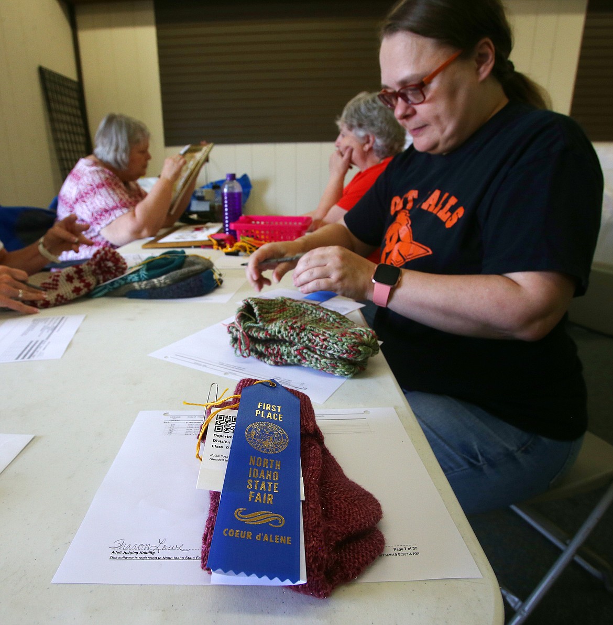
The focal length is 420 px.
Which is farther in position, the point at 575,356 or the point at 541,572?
the point at 541,572

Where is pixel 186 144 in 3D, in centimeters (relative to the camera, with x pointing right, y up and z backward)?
(-84, 117, -293)

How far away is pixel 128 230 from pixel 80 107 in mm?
1664

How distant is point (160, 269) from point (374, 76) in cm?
225

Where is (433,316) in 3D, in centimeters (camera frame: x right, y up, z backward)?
(23, -1, -77)

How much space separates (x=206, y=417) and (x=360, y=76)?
2.79 meters

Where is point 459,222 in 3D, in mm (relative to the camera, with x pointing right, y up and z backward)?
(313, 184, -861)

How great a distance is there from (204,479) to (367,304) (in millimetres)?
1192

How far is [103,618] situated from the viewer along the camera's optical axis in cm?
33

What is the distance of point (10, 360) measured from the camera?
75cm

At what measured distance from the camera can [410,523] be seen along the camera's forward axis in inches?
16.3

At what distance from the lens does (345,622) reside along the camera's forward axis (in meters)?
0.32

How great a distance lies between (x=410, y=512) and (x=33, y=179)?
2747mm

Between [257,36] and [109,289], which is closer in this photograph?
[109,289]

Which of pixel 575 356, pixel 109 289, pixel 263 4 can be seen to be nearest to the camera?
pixel 575 356

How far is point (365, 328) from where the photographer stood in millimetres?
751

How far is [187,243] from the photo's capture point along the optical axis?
179 centimetres

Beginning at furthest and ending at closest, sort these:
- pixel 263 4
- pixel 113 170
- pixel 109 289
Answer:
pixel 263 4, pixel 113 170, pixel 109 289

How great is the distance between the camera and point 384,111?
5.84ft

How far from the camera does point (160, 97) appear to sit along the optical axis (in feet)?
9.31

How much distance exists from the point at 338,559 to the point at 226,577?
0.31 feet

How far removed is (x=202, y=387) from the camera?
0.66m

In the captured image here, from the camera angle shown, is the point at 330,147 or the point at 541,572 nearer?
the point at 541,572
